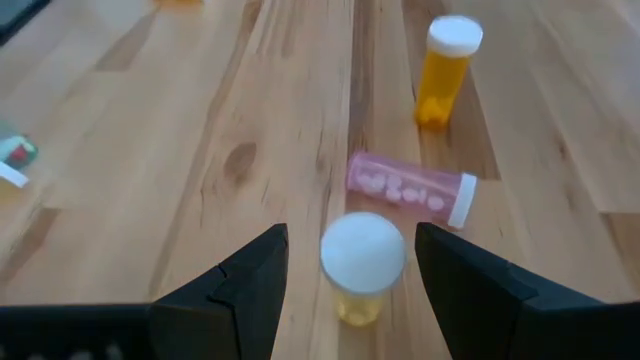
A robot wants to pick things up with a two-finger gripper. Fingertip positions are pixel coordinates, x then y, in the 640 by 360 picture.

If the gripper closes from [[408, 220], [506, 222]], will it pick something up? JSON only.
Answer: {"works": true}

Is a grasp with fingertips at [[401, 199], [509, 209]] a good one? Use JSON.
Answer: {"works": true}

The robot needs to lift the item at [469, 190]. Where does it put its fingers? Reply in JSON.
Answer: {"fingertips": [[427, 204], [486, 220]]}

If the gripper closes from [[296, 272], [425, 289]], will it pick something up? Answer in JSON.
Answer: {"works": true}

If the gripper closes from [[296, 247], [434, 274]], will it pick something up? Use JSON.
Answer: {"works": true}

